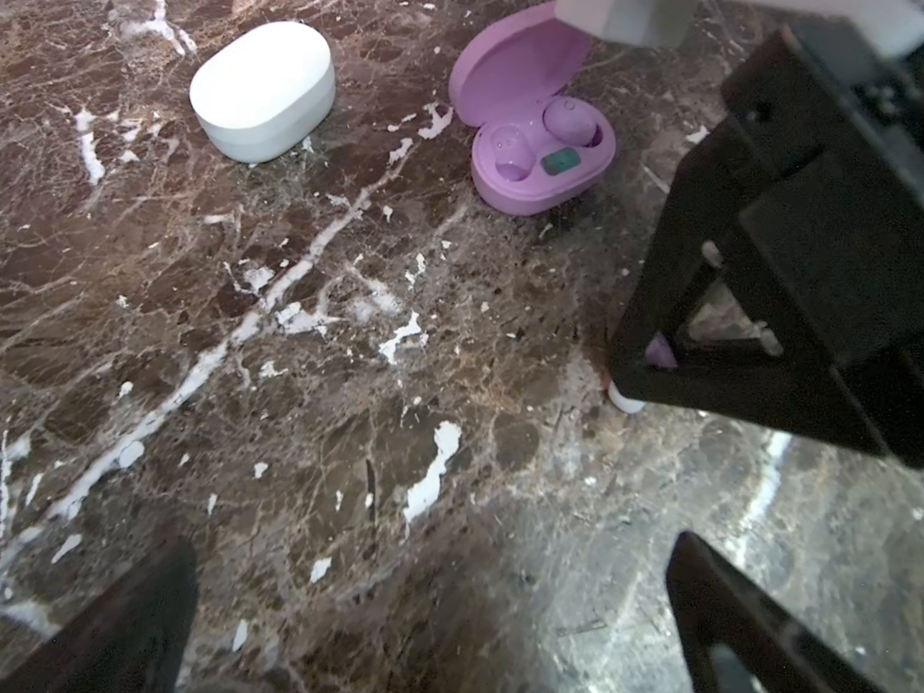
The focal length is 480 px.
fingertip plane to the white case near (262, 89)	136 millimeters
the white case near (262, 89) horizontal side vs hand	Left
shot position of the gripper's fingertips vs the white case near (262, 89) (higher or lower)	Lower
